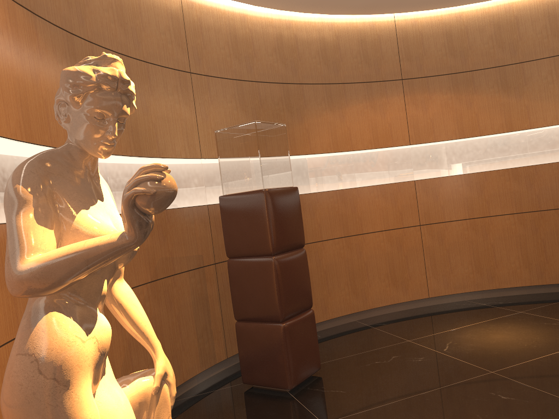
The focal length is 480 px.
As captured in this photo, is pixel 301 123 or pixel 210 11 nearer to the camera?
pixel 210 11

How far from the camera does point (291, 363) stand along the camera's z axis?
11.5 feet

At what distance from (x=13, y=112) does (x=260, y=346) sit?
224 centimetres

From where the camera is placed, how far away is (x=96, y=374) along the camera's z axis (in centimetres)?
122

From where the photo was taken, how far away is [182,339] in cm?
377

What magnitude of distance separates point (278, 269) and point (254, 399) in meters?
0.95

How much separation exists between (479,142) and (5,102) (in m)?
4.79

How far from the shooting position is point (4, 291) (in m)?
2.11

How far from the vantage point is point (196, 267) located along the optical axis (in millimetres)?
3999

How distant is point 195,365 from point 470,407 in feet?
6.74

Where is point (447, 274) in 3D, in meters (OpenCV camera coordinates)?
(1.91, 0.74, 5.52)

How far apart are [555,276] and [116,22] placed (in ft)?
16.7

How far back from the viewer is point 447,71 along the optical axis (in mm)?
5501

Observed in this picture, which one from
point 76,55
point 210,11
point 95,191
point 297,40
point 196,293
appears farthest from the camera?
point 297,40

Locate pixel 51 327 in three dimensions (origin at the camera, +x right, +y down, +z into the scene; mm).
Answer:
(-524, 272, 1112)

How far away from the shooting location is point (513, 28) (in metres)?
5.39

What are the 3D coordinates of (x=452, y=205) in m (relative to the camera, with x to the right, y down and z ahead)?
(1.98, -0.05, 5.52)

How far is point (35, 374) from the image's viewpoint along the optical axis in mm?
1079

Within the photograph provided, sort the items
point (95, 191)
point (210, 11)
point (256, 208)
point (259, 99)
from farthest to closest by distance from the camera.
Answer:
point (259, 99), point (210, 11), point (256, 208), point (95, 191)

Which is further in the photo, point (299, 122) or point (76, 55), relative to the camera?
point (299, 122)

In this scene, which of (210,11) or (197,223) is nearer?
(197,223)

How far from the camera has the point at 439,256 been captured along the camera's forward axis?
217 inches

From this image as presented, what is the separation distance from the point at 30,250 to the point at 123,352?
89.2 inches
